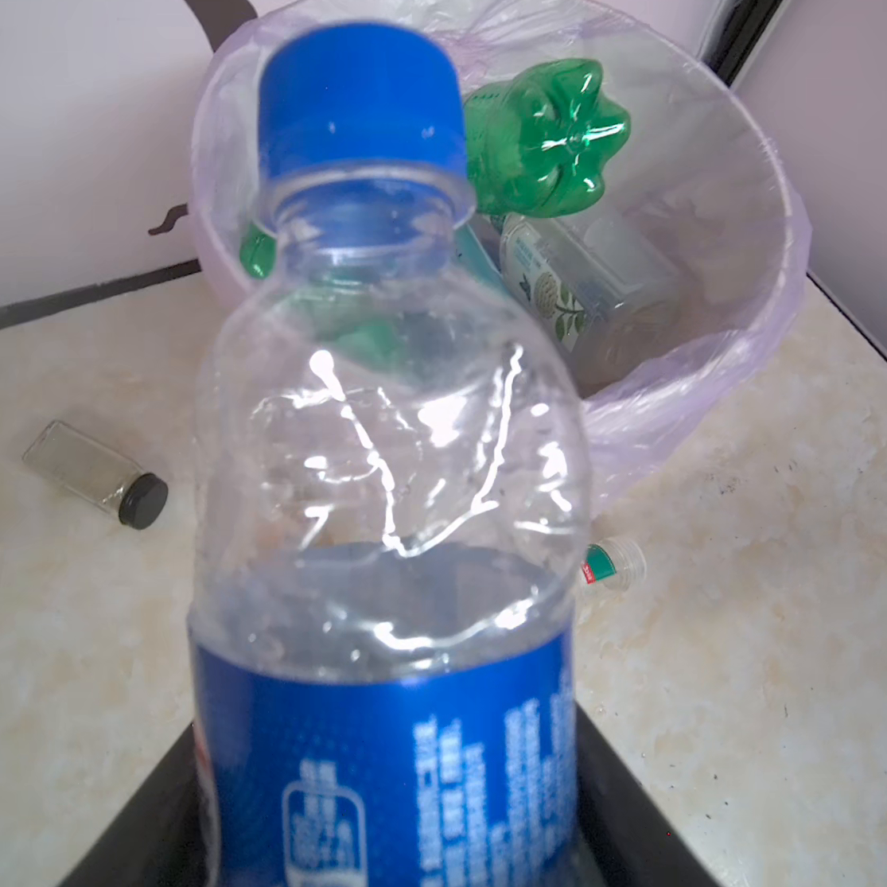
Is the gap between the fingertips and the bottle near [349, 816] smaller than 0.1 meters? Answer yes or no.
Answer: yes
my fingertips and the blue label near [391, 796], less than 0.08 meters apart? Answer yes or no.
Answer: yes
